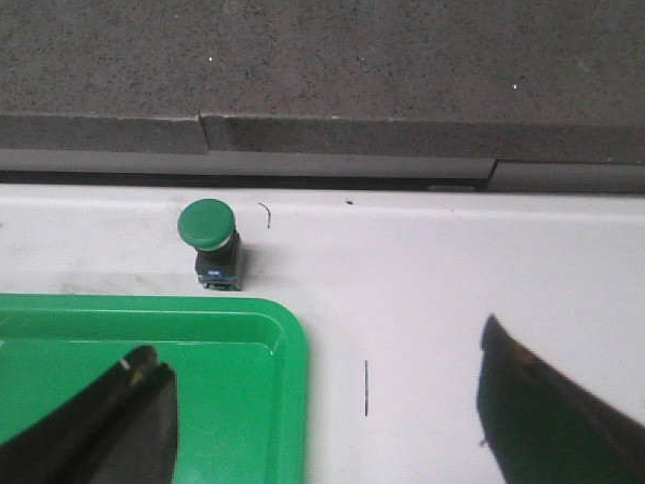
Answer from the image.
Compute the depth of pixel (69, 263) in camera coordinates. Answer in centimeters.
Estimated at 42.1 centimeters.

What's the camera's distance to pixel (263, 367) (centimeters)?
Its depth is about 37.6 centimeters.

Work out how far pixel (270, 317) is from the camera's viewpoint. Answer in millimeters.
Roughly 364 millimeters from the viewpoint.

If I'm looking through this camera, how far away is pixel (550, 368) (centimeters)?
The depth is 9.7 centimeters.

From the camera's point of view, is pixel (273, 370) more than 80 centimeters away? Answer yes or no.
no

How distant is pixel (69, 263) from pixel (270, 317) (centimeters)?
Just about 17.8 centimeters.

